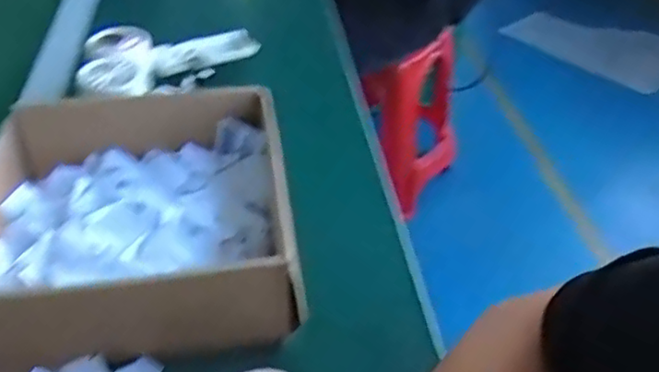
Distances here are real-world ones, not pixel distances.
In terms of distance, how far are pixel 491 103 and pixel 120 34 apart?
4.308 ft

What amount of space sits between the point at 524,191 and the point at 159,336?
1.393 metres

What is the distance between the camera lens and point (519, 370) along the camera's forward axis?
1.069 feet

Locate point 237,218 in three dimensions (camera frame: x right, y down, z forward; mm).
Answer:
(-67, 23, 469)

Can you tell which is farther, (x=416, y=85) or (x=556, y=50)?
(x=556, y=50)

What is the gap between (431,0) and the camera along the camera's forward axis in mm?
1312

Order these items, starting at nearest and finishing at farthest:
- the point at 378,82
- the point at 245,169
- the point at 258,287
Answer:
the point at 258,287, the point at 245,169, the point at 378,82

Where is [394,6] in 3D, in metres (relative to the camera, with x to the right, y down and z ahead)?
(0.133, -0.366, 1.354)

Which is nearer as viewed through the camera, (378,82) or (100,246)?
(100,246)

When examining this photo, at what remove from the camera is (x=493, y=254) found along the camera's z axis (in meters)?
1.662

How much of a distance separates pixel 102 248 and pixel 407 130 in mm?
1162

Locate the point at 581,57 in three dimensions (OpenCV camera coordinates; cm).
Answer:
(94.1, -48.0, 251.0)

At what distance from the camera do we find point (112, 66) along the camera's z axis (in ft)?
1.910

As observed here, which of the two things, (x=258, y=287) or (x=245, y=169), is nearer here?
(x=258, y=287)

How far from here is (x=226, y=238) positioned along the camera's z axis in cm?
45.6

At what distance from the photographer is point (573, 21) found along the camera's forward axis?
250.5 cm

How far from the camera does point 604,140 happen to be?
1797 mm

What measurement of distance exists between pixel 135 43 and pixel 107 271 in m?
0.297

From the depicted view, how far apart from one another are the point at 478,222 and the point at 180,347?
1349 mm

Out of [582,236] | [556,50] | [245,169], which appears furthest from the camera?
[556,50]

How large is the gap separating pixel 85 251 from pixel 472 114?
4.634 ft

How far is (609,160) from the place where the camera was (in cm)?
179.8

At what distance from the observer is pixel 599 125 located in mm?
1835
